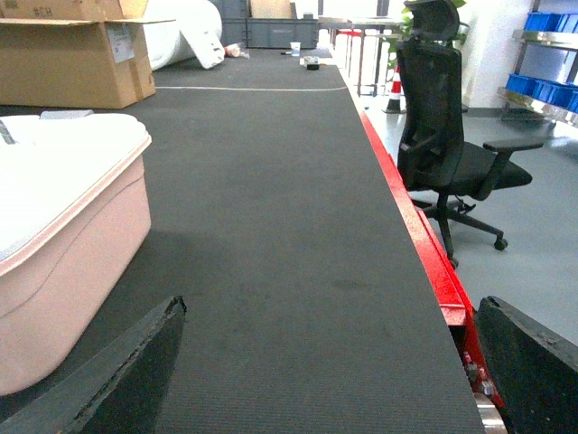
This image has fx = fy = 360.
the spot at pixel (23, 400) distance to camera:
31.1 centimetres.
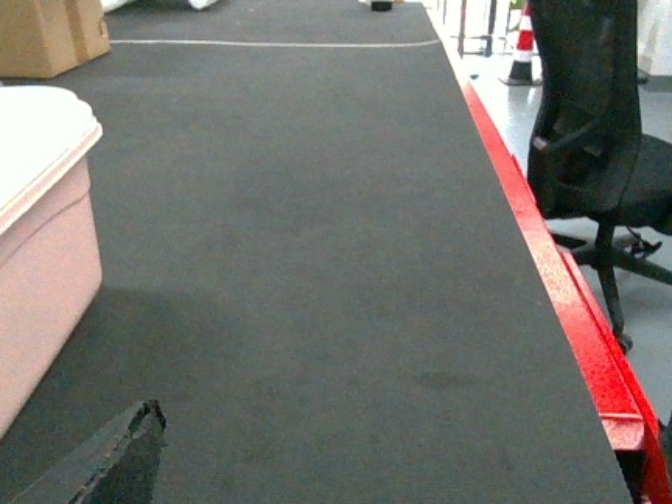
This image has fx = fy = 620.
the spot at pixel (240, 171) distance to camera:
78.9 centimetres.
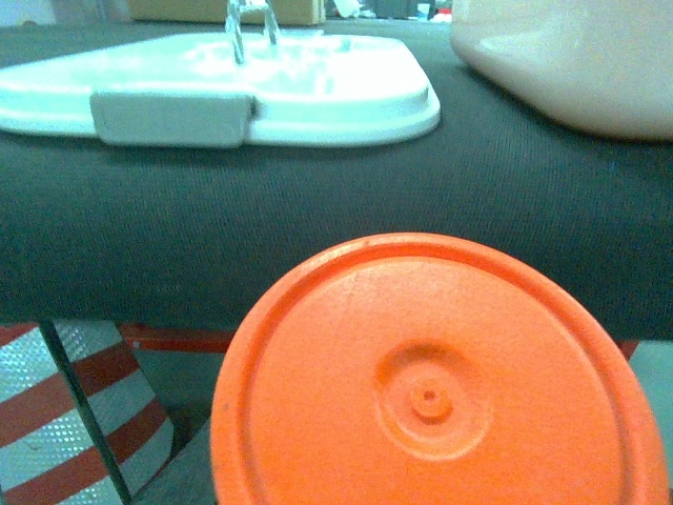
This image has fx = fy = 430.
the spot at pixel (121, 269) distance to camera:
16.6 centimetres.
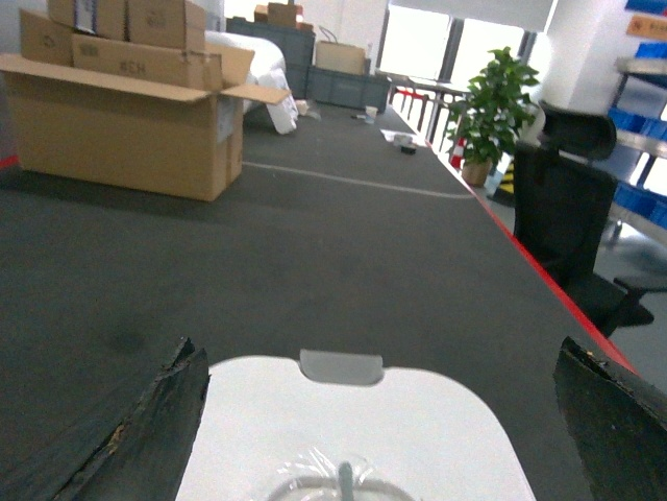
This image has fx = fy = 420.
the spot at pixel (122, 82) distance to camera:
82.4 centimetres.
